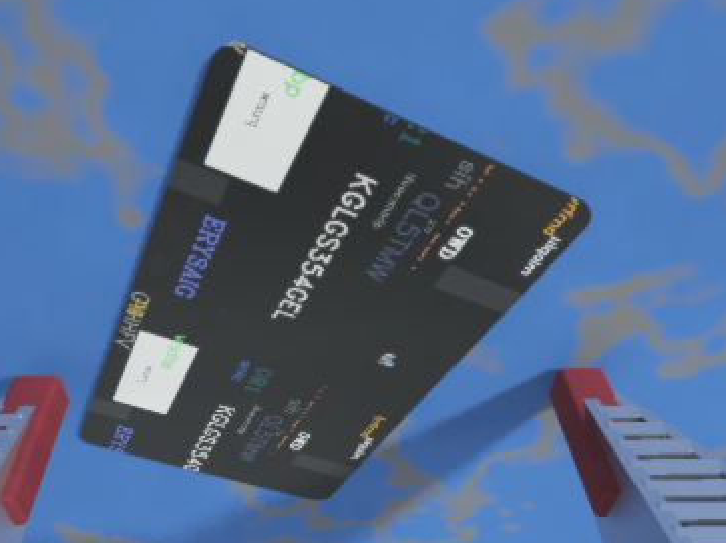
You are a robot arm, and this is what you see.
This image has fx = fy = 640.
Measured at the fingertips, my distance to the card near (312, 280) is 0.9 in.
